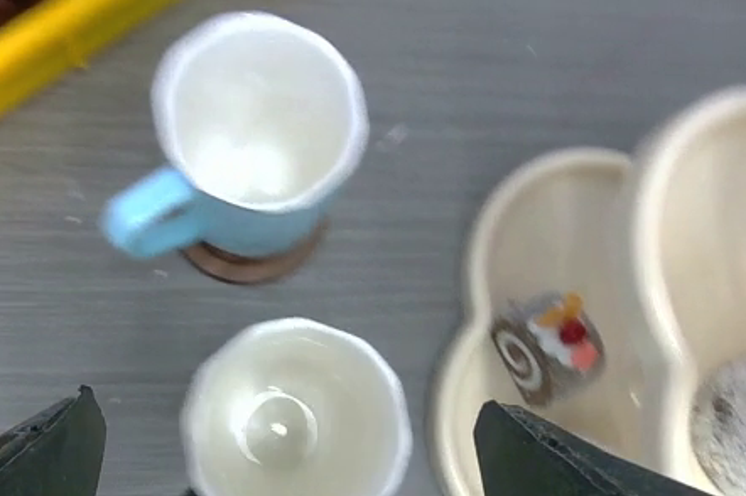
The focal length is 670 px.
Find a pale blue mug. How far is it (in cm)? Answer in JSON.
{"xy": [260, 108], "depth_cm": 29.9}
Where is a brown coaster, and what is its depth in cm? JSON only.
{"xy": [223, 265], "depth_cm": 36.2}
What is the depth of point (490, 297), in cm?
38.0
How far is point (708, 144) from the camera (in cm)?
25.3
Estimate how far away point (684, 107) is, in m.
0.43
